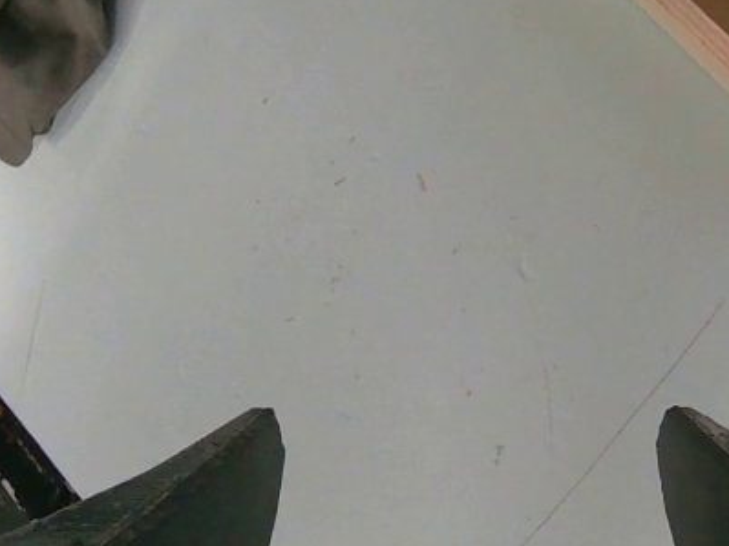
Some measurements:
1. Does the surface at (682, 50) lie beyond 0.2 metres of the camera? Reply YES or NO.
YES.
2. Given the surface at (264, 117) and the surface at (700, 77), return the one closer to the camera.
The surface at (700, 77).
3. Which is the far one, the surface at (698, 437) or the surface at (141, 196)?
The surface at (141, 196).
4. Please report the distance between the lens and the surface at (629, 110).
0.271 metres.
